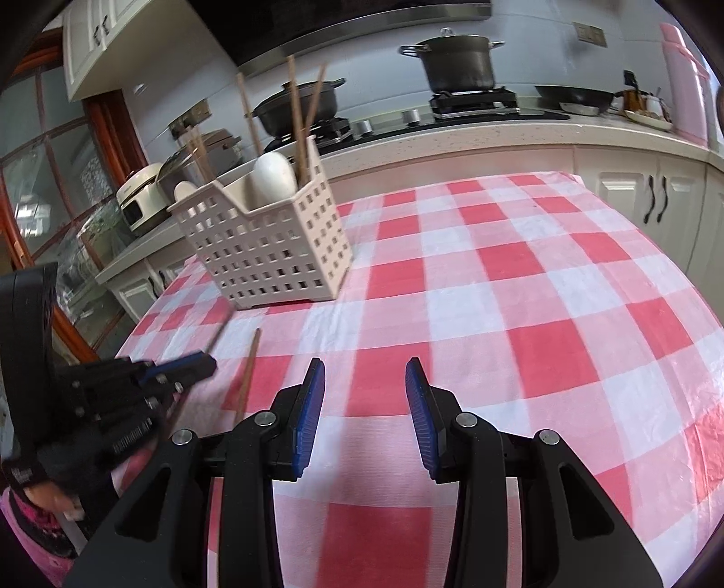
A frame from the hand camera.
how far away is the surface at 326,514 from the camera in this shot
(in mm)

Approximately 119 millimeters.

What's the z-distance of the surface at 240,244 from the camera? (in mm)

About 244 millimeters.

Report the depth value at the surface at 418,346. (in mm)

About 197 millimeters.

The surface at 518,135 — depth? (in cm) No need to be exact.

Approximately 37 centimeters.

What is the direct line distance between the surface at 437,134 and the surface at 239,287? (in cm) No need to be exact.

Looks like 38 centimeters.

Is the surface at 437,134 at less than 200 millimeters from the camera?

No.

